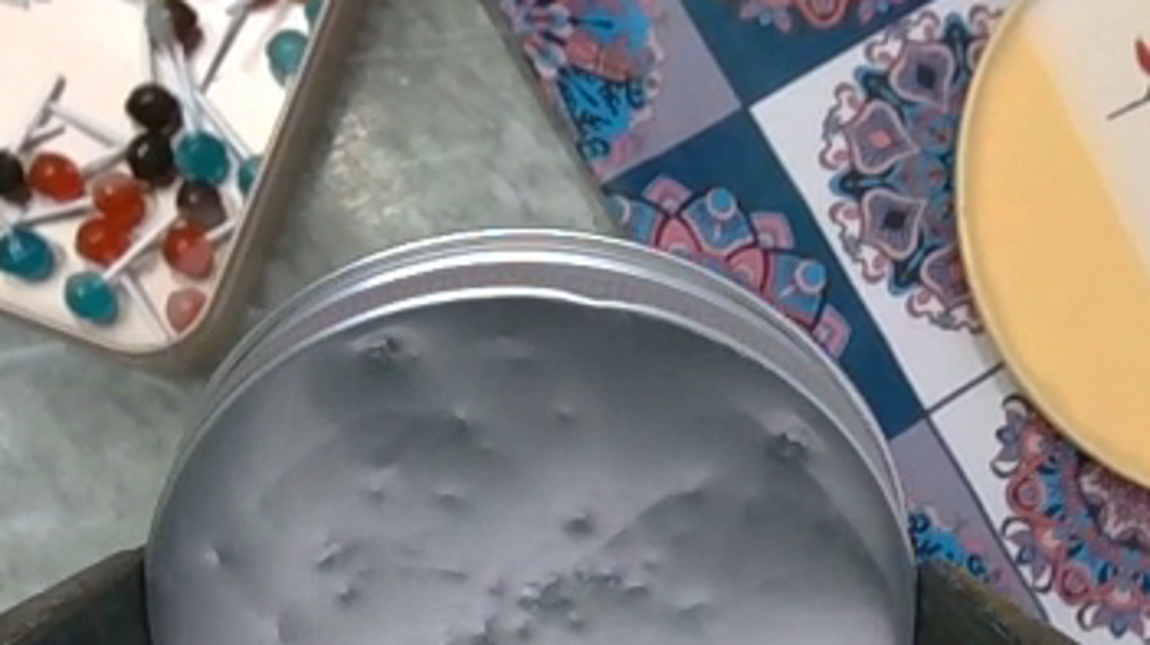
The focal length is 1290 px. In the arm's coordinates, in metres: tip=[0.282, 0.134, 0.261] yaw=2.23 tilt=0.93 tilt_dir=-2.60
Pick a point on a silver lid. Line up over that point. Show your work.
Silver lid: at (522, 486)
Going straight down, the gripper lands at: (530, 588)
Error right in the image: about -0.004 m
Error up in the image: about 0.012 m
Image right, in the arm's axes = (cos(yaw), sin(yaw)) = (cos(2.23), sin(2.23)) = (-0.612, 0.790)
Image up, in the arm's axes = (-sin(yaw), cos(yaw)) = (-0.790, -0.612)
Move = error right * image right + error up * image up = -0.004 * (-0.612, 0.790) + 0.012 * (-0.790, -0.612) = (-0.007, -0.011) m
New position = tip + move = (0.282, 0.134) + (-0.007, -0.011) = (0.275, 0.123) m
Length of the move = sqrt((-0.007)^2 + (-0.011)^2) = 0.013 m
Lined up already (within 0.02 m)? 0.013 < 0.02, so yes
